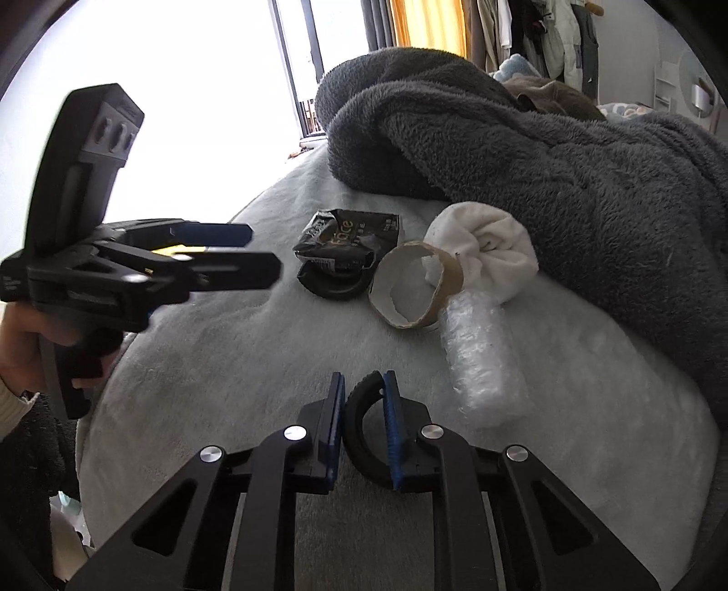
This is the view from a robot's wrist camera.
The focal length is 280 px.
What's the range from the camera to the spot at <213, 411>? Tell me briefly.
Looks like 12.3 cm.
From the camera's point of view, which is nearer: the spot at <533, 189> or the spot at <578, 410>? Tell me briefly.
The spot at <578, 410> is closer to the camera.
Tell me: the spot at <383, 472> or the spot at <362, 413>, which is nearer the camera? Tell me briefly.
That would be the spot at <383, 472>.
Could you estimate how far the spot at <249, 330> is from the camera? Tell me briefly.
Roughly 16.0 cm from the viewpoint.
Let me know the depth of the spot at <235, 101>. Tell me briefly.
It's 120.4 cm away.
